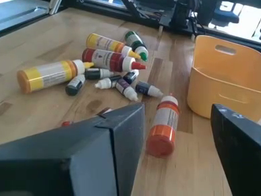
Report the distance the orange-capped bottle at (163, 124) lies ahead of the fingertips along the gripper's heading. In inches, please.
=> About 5.5 inches.
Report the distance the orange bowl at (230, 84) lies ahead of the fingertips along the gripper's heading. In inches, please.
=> About 7.2 inches.
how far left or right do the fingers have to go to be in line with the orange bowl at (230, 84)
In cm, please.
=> 8.7 centimetres to the right.
